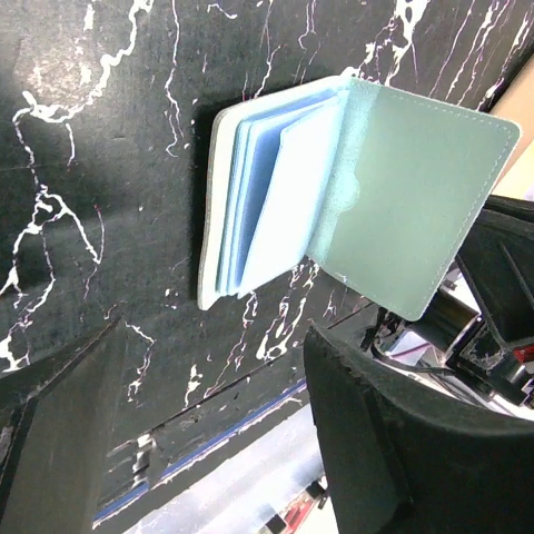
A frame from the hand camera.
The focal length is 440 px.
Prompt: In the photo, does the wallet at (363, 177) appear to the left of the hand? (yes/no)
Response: no

